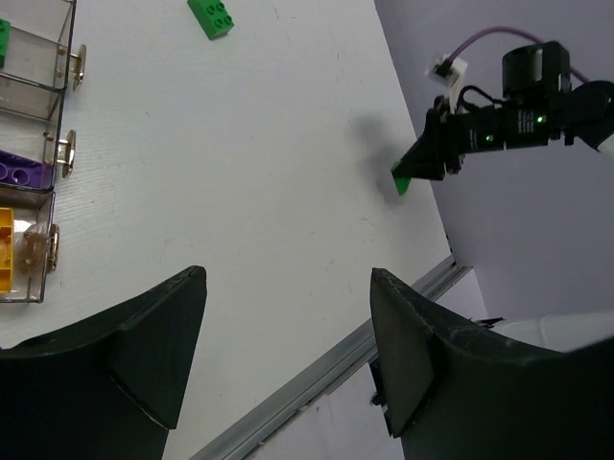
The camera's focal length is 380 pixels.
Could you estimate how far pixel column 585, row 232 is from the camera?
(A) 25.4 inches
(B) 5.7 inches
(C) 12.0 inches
A
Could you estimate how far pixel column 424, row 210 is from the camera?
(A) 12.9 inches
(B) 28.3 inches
B
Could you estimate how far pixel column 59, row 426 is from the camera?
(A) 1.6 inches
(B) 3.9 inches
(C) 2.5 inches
C
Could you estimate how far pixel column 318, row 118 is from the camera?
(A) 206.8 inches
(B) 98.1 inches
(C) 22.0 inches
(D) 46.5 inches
C
